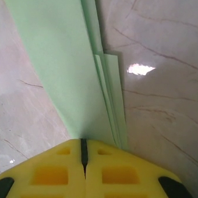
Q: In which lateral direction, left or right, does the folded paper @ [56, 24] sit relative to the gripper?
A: Left.
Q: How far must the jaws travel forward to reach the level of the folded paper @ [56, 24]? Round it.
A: 0.01 metres.
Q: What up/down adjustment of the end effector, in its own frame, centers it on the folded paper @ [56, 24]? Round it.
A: 0.05 metres up.
